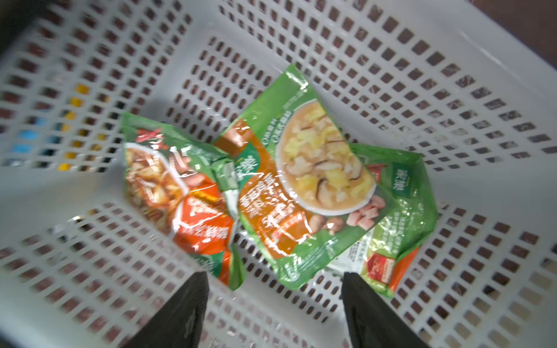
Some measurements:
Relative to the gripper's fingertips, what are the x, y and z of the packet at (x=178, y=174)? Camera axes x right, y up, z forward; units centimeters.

(-8.8, 4.8, 8.5)

